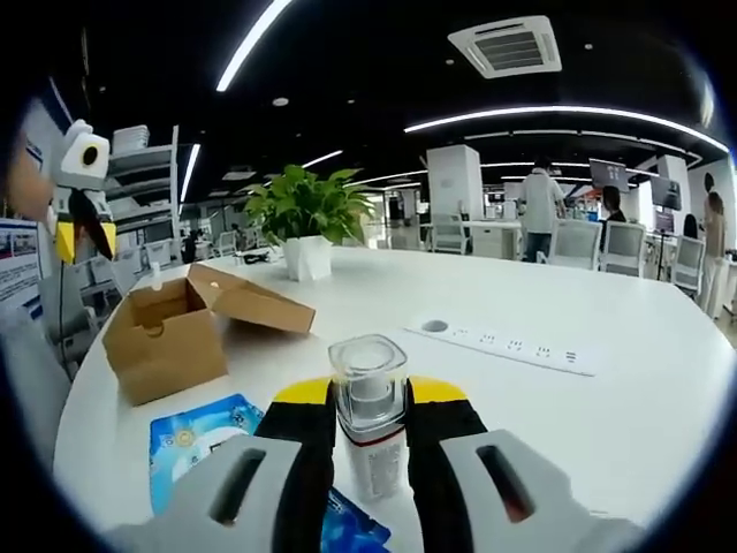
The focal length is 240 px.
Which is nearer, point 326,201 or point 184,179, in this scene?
point 326,201

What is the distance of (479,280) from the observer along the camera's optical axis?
57.3 cm

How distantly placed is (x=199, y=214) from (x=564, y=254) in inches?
275.23

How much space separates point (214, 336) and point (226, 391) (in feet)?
0.218

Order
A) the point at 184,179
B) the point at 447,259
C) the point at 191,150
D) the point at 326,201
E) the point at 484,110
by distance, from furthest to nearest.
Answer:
the point at 184,179, the point at 191,150, the point at 484,110, the point at 447,259, the point at 326,201

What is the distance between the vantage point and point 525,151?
183.36 inches

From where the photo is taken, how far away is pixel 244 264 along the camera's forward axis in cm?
108.5

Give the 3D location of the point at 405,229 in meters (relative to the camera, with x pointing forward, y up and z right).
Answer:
(5.440, 0.965, 0.811)

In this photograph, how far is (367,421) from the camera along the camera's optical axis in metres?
0.083

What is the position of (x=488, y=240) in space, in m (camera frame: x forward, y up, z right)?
(2.812, 0.407, 1.507)

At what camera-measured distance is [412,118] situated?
3555 millimetres

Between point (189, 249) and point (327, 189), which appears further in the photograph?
point (189, 249)

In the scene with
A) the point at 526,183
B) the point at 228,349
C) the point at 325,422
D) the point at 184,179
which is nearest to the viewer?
the point at 325,422

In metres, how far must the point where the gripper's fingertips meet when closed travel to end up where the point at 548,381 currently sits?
0.204

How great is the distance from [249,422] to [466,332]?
11.91 inches

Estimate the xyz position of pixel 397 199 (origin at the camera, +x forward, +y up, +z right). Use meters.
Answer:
(5.440, 1.678, 0.639)

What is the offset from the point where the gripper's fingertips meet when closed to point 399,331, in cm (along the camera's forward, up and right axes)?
(23.2, -3.4, 3.2)

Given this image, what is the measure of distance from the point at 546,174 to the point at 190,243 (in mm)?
4137

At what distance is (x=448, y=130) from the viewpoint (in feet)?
14.238

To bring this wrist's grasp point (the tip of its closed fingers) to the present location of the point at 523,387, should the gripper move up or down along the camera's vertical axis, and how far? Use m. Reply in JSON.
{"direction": "down", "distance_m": 0.066}

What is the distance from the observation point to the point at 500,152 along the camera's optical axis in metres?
5.084

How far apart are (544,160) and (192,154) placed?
5492 mm

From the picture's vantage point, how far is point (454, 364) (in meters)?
0.261

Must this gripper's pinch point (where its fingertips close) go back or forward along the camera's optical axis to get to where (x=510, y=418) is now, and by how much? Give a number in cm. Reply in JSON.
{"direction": "forward", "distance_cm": 3.4}

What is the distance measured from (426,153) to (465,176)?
1.142 meters

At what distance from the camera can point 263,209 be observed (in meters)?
0.631
